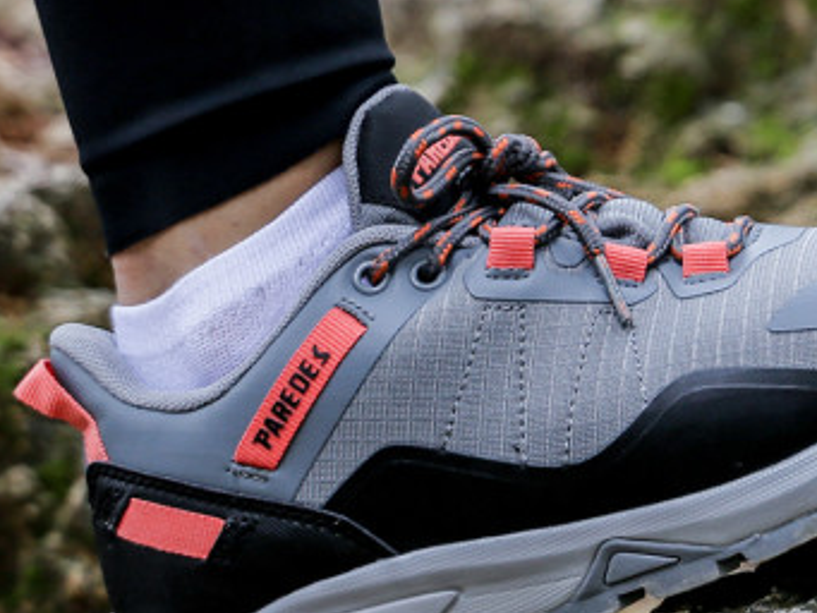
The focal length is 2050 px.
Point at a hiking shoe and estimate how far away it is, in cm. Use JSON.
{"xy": [535, 415], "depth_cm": 53.2}
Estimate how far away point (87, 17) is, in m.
0.513
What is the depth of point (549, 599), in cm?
53.3
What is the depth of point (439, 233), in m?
0.543
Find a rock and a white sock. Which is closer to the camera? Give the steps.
Rock: at (801, 39), depth ~ 90.1 cm
White sock: at (233, 295), depth ~ 53.7 cm
Depths: 53.7 < 90.1
Closer to the camera: white sock
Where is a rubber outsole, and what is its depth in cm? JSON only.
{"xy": [604, 573], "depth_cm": 53.1}
